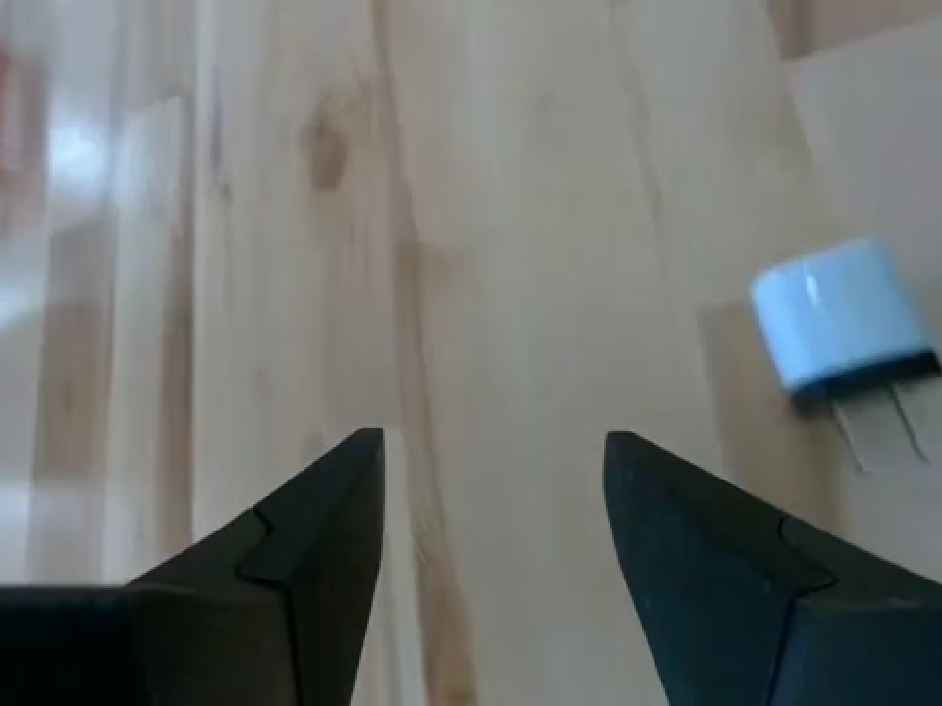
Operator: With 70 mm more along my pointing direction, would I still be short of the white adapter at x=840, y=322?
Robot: no
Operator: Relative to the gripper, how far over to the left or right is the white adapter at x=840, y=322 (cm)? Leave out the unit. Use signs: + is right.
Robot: +8.2
